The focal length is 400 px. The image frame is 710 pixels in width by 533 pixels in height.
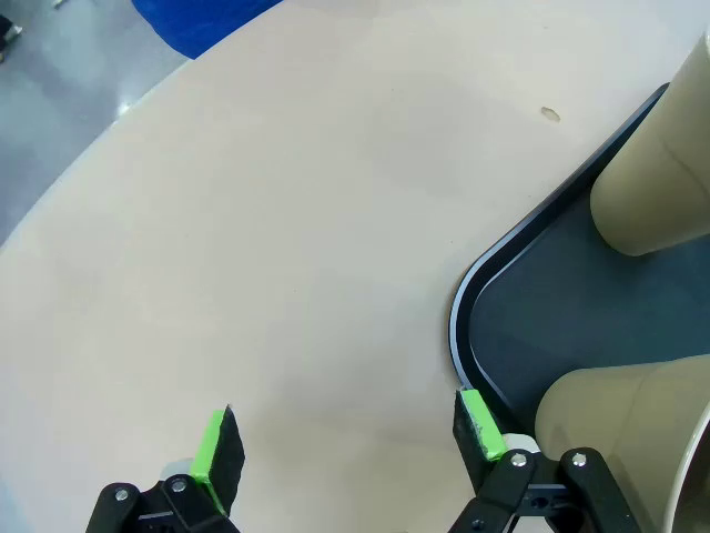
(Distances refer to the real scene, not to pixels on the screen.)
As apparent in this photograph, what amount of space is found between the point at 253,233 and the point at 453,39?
0.217 meters

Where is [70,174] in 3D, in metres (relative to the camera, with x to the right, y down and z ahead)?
(-0.236, -0.085, 0.279)

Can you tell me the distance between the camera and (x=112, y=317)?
0.813 feet

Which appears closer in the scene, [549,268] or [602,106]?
[549,268]

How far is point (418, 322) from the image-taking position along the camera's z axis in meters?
0.231

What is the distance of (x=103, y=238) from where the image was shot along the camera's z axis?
0.859 ft

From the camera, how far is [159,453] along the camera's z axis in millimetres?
225

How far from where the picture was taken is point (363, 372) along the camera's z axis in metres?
0.228

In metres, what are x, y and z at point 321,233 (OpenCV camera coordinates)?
(-0.016, -0.026, 0.248)

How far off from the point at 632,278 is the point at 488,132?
0.460ft

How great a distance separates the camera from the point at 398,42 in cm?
27.8

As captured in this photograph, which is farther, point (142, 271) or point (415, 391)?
point (142, 271)

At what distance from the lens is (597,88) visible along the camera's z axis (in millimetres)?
260

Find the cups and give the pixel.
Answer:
[653,179]

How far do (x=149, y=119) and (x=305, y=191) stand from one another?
0.154 m

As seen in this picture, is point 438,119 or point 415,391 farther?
point 438,119

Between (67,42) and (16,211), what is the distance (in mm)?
807

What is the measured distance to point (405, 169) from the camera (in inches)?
9.97
